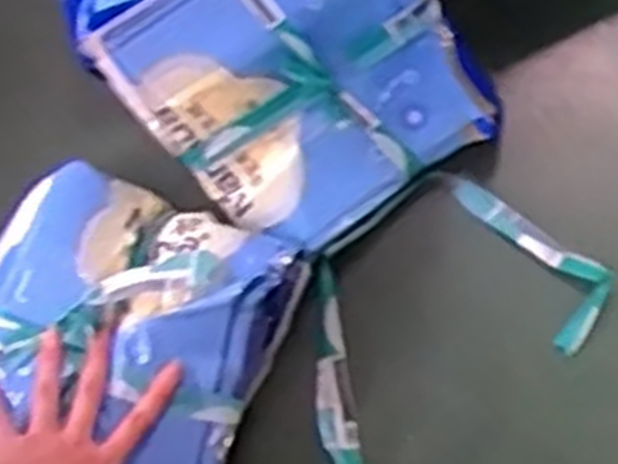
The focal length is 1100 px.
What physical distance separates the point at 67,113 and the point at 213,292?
0.800 feet

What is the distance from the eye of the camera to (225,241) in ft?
2.58

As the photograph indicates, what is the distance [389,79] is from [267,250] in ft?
0.51

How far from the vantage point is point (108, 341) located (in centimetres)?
78.6

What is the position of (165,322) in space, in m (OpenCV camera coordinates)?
(-0.095, 0.062, 0.781)

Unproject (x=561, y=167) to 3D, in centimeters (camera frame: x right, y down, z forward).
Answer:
(20.1, -5.1, 85.0)

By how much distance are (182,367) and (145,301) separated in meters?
0.05

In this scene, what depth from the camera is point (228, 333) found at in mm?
764

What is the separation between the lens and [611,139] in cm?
85.2

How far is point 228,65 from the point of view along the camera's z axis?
786mm

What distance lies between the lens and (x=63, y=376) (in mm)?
789

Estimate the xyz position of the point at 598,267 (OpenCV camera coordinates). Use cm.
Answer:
(21.9, 2.7, 80.7)

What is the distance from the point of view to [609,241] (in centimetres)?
82.3

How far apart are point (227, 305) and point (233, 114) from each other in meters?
0.14

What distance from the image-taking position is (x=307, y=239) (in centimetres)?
81.1

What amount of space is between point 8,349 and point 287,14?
300 millimetres

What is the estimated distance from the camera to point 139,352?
78.1 cm

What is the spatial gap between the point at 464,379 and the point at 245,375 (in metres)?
0.15
